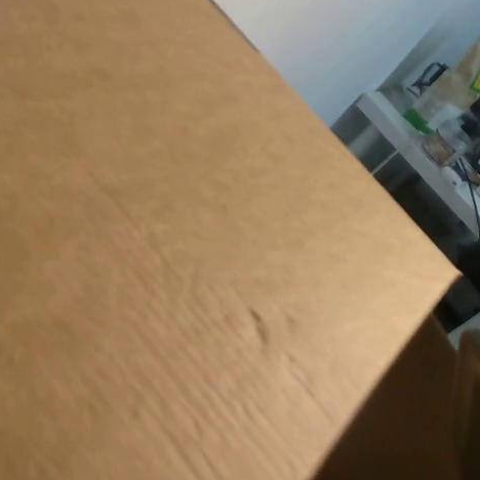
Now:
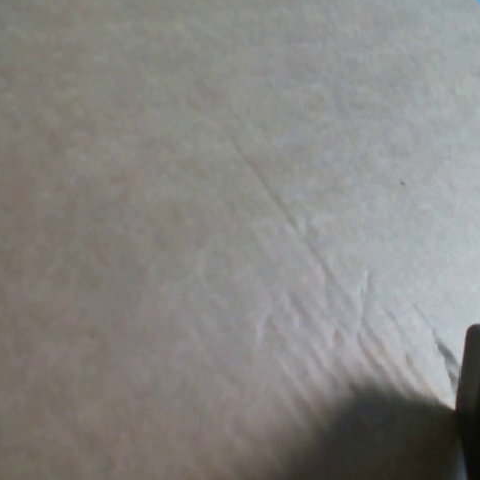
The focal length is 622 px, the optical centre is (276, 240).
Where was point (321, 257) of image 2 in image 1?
[159, 250]
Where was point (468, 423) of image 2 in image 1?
on the gripper
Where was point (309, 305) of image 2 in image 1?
[150, 280]
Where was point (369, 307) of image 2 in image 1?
[195, 281]
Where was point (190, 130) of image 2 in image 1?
[60, 170]
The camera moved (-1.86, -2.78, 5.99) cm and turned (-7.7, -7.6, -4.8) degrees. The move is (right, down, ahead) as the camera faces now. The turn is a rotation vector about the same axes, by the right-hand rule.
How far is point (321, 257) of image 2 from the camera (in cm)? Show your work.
In image 1: (159, 250)
Lens distortion: small
Corrected for the turn = (159, 250) rotated by (7.7, 7.6, 4.8) degrees = (245, 160)
Parallax in y = 160 − 257 = -97 px
Pixels from centre = 160 − 240 = -80 px
Depth = (focal length × move down − pixels from centre × move ahead) / parallax = (622 × (-2.78) − (-80) × 5.99) / (-97) = (-1729.16 − (-479.2)) / (-97) = -1249.96 / (-97) = 12.9 cm
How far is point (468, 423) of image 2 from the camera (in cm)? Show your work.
In image 1: it moves with the camera, so can't triangulate
Estimated depth ≈ 11.1 cm
